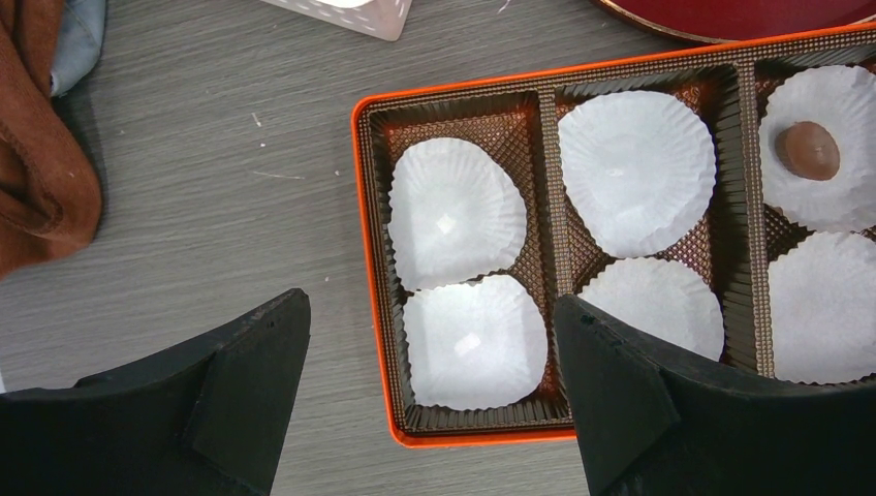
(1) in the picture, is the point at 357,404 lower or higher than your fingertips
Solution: In the picture, the point at 357,404 appears lower than the fingertips.
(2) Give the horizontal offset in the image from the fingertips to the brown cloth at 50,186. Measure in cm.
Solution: The lateral offset of the brown cloth at 50,186 from the gripper fingertips is 25.6cm left.
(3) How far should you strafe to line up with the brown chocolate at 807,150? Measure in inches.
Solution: I need to move sideways to line up with the brown chocolate at 807,150, and the move is 8.4in right.
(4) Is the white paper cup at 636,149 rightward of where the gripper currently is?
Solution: Yes.
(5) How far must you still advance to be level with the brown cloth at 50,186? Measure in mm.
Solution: Ignoring sideways offset, the brown cloth at 50,186 is ahead of the fingertips along the gripper's pointing direction by 139mm.
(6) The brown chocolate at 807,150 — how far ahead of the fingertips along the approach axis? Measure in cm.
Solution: For the fingertips to be even with the brown chocolate at 807,150, the arm must advance 12.4cm.
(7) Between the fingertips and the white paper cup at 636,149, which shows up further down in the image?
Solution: In the image, the fingertips appear further down.
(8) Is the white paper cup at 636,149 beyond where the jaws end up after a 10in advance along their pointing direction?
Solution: No.
